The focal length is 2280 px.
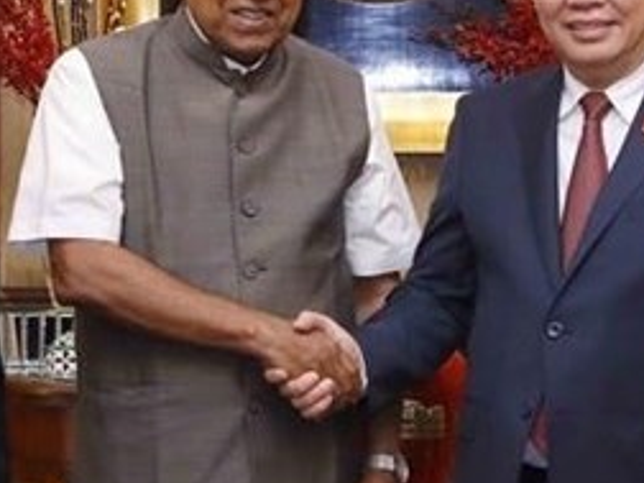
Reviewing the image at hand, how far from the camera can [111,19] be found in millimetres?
4594

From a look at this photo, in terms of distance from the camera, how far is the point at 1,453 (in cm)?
304

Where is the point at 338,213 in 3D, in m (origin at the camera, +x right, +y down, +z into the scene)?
(0.02, -0.04, 2.99)

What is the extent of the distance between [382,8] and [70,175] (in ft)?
6.41

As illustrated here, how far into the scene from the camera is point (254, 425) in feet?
9.49

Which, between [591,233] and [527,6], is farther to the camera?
[527,6]

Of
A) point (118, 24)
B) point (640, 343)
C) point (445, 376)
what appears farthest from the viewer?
point (118, 24)

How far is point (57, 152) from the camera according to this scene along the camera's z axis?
290 centimetres

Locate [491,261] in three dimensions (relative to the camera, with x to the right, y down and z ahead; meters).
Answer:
(0.21, 0.03, 2.85)

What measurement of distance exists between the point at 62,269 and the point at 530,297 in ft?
1.96

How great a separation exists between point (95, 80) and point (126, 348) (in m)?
0.35

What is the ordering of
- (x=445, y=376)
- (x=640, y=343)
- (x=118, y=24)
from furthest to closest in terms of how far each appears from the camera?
(x=118, y=24), (x=445, y=376), (x=640, y=343)

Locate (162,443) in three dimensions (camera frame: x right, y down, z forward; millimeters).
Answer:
(-202, 255, 2882)

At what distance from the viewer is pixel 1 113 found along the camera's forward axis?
476 cm

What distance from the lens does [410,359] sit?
2930 millimetres

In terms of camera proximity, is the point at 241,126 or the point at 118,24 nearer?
the point at 241,126

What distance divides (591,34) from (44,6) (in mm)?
2025

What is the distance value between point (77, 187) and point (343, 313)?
1.29ft

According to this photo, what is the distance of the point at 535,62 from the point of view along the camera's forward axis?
429cm

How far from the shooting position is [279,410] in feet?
9.57

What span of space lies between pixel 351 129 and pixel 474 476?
50 cm

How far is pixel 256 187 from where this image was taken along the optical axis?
2.92 m

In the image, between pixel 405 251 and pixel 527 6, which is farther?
pixel 527 6
